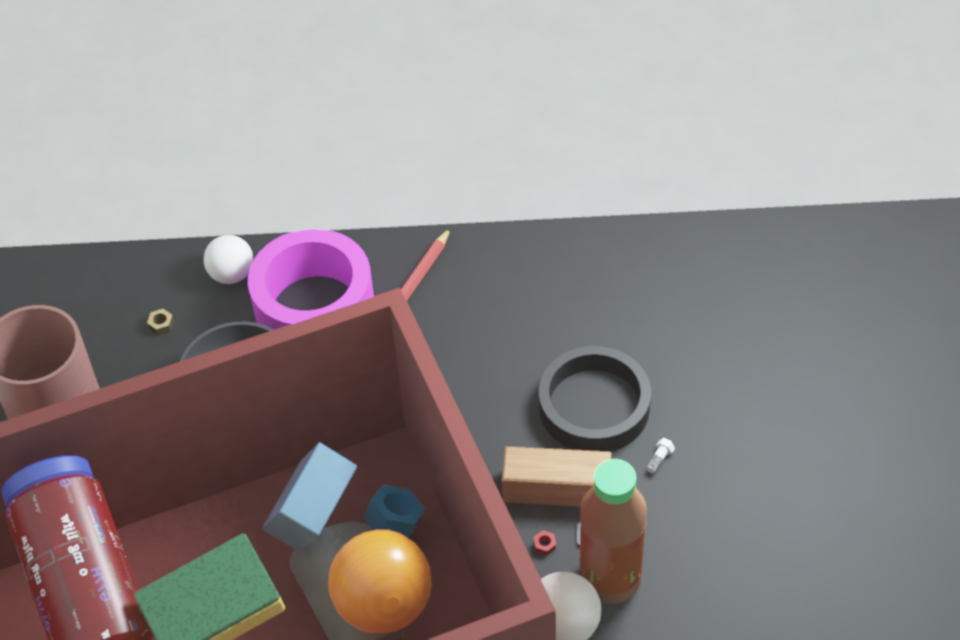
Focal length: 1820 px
The spot at x=287, y=388 lies at roughly 1.4 m from the camera.
From where the picture was taken, the ball at pixel x=573, y=605 is about 1.4 m away.
As far as I can tell, the bolt at pixel x=660, y=454 is 1.5 m from the camera.
Of the spot at x=879, y=272 and the spot at x=367, y=33, nearest the camera position is the spot at x=879, y=272.
The nut at pixel x=543, y=537 lies at roughly 1.4 m from the camera.
The depth of the spot at x=741, y=475 is 1.5 m.
The spot at x=3, y=550 is at a depth of 1.4 m.
The spot at x=391, y=508 appears at a camera distance of 1.4 m.
